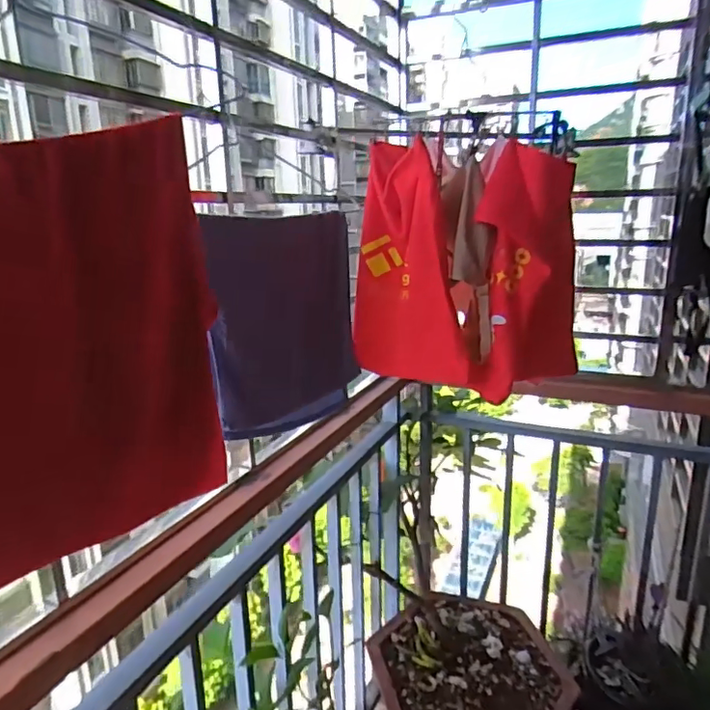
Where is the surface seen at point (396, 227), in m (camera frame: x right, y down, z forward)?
(0.066, -0.200, 0.853)

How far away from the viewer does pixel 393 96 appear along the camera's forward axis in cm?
133.7

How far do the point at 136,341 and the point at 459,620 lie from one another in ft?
4.071

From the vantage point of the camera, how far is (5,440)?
1.706 feet

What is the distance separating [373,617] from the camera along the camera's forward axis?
148.7cm

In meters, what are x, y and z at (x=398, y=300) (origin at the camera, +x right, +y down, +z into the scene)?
(0.069, -0.086, 0.858)

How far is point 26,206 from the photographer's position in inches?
20.27

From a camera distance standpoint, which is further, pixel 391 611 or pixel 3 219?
pixel 391 611

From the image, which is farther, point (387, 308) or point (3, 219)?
point (387, 308)

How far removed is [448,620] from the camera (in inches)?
57.50

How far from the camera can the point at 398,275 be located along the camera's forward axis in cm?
86.0

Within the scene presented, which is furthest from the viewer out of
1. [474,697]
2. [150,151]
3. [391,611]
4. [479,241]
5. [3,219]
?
[391,611]

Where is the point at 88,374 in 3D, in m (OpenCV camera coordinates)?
(-0.275, 0.020, 0.564)

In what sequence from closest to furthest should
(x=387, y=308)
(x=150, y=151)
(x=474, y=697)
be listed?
1. (x=150, y=151)
2. (x=387, y=308)
3. (x=474, y=697)

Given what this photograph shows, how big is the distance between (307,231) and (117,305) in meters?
0.363

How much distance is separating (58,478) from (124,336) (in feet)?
0.524

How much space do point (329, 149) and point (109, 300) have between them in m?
0.668

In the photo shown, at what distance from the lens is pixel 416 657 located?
1371 millimetres

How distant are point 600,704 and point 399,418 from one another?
86.6 centimetres

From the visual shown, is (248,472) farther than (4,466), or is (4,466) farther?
(248,472)

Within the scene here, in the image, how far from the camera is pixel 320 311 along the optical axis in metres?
0.888

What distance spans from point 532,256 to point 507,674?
3.501 feet

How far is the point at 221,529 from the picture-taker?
0.817 m
